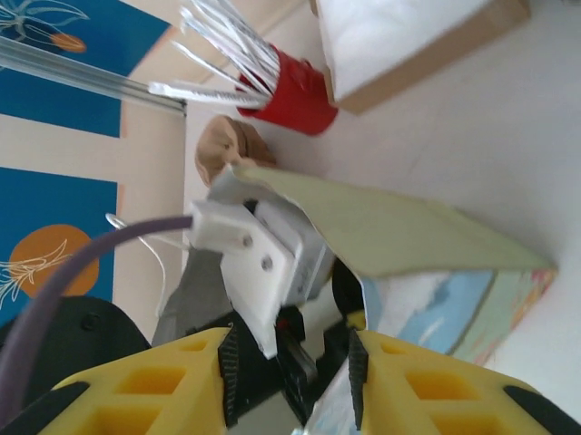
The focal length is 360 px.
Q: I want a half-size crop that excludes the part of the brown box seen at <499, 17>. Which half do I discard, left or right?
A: Right
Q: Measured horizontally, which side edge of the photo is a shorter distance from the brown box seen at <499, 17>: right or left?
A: Right
